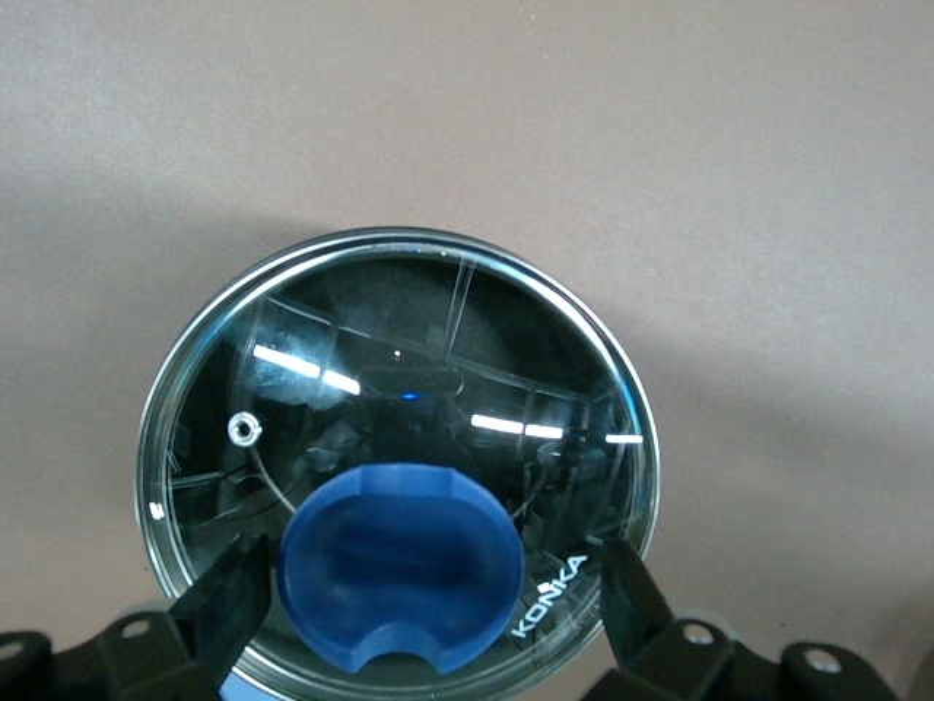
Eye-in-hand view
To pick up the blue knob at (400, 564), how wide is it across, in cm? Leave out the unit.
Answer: 6.2
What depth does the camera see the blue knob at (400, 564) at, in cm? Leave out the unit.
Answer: 14.5
